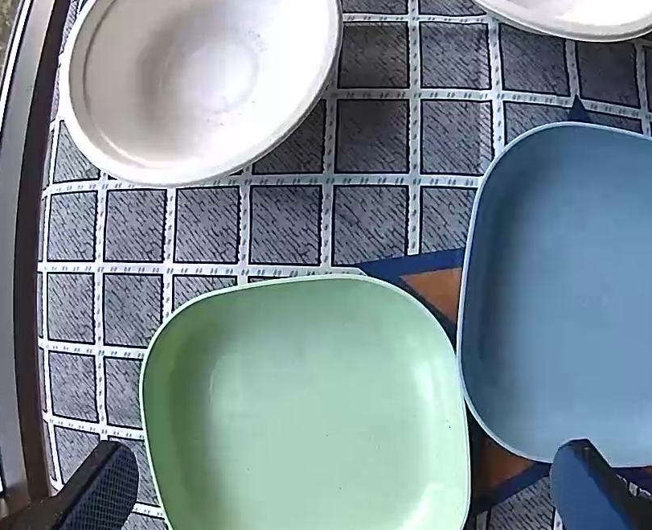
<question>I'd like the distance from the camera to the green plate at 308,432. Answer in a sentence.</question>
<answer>The green plate at 308,432 has a depth from the camera of 22.8 centimetres.</answer>
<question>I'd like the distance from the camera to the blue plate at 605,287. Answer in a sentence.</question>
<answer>The blue plate at 605,287 has a depth from the camera of 20.6 centimetres.</answer>
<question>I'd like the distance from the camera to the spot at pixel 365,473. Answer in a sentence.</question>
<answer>The spot at pixel 365,473 has a depth from the camera of 22.2 centimetres.</answer>
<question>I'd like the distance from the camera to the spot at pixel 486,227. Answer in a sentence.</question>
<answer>The spot at pixel 486,227 has a depth from the camera of 20.3 centimetres.</answer>
